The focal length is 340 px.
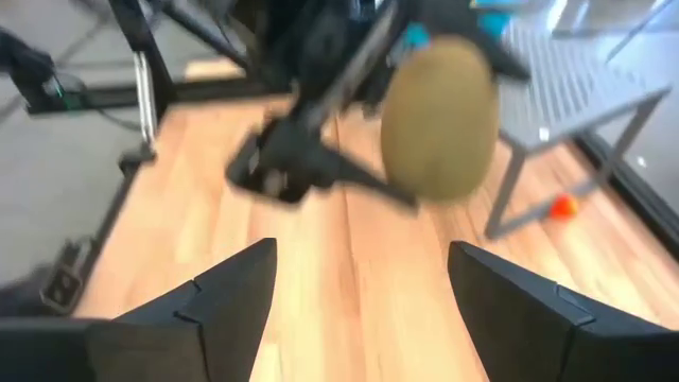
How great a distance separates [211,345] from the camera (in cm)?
6.3

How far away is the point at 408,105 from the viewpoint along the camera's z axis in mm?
145

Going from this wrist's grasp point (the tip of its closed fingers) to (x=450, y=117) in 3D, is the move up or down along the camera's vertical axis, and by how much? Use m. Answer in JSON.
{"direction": "up", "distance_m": 0.050}

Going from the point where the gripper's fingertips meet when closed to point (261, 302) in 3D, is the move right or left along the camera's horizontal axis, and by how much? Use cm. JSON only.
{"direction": "left", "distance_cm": 3.0}

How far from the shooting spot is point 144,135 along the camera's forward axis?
624 millimetres

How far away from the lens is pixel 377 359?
35.1cm

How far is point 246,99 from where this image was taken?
0.703m

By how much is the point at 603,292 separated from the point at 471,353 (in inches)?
7.07

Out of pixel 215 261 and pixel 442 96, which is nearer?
pixel 442 96

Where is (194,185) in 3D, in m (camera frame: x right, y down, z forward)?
(-0.222, -0.013, 0.539)

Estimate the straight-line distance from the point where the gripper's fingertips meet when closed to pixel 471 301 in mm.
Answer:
33

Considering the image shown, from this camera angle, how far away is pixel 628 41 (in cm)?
265.2

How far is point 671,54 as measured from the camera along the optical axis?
8.127ft

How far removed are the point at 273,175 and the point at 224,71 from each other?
0.654 meters

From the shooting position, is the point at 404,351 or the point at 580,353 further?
the point at 404,351

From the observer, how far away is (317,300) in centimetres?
39.8

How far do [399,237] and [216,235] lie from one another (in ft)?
0.810

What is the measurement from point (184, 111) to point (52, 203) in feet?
5.130

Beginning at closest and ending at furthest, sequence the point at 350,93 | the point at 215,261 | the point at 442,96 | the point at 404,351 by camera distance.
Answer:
1. the point at 442,96
2. the point at 350,93
3. the point at 404,351
4. the point at 215,261

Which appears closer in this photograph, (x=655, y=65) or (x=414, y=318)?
(x=414, y=318)

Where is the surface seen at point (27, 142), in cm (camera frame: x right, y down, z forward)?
(-190.2, -31.1, 209.6)

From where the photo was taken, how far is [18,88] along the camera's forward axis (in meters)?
0.653

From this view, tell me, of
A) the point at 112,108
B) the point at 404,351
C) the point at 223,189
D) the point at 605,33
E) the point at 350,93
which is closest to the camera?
the point at 350,93

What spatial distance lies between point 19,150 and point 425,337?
2646 mm

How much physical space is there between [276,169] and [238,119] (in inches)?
20.36

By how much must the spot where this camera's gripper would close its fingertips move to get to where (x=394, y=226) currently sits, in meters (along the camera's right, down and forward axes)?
(0.068, 0.027, 0.357)

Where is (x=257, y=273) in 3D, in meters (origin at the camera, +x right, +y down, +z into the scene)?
(-0.020, 0.020, 0.086)
